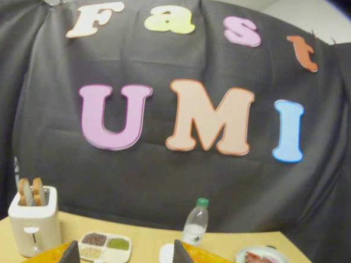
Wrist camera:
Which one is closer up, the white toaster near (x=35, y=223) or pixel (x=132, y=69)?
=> the white toaster near (x=35, y=223)
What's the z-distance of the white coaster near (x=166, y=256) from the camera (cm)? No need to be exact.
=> 43 centimetres
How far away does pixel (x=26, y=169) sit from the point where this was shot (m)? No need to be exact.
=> 0.71 metres
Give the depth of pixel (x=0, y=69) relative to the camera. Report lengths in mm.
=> 628 millimetres
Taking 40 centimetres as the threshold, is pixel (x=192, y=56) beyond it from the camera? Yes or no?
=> yes
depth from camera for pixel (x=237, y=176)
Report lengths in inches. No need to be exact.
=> 29 inches
